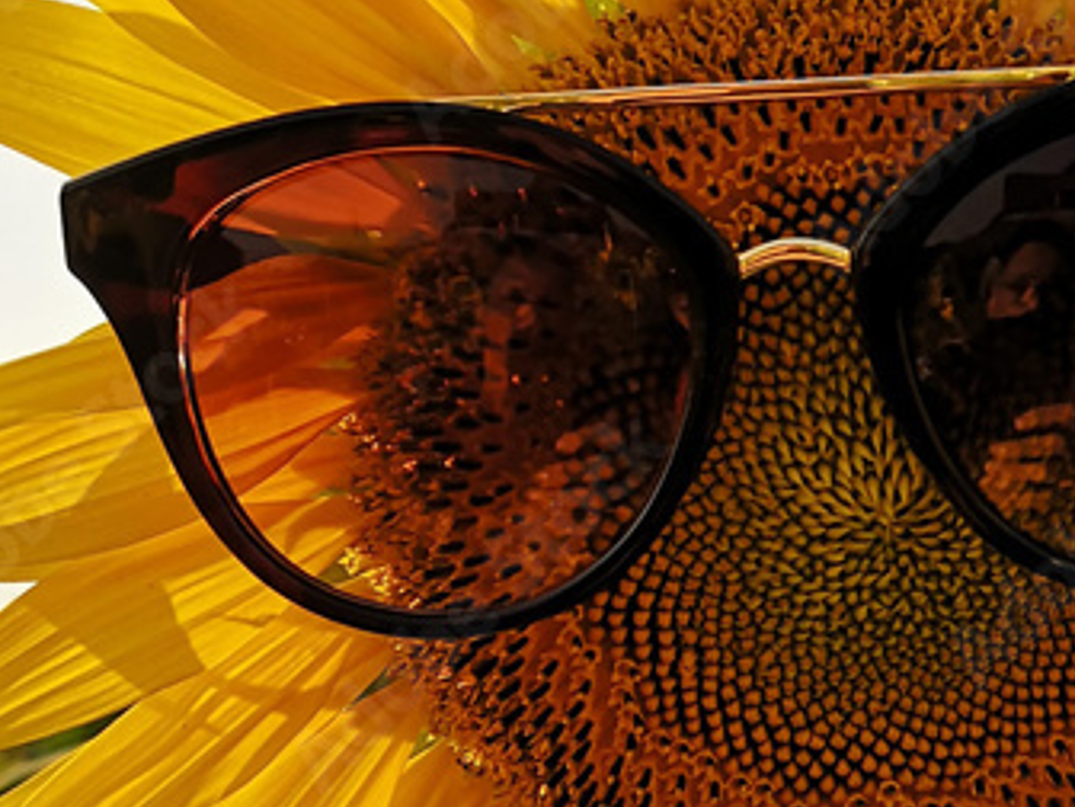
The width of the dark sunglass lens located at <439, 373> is 1.9 inches.
